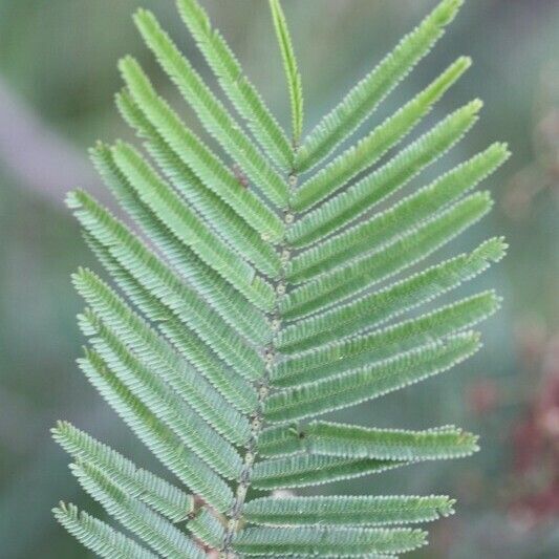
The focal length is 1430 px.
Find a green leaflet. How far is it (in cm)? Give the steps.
Location: (389, 299)
Opposite edges: (280, 347), (504, 249)
Apparent size = sqrt((504 - 280)^2 + (347 - 249)^2) = 244 px
Real size: about 3.5 cm
Depth = focal length * real size / apparent size = 1430 * 3.5 / 244 = 20.5 cm
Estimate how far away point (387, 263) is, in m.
0.20
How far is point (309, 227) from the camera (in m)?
0.21
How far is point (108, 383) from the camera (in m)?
0.20
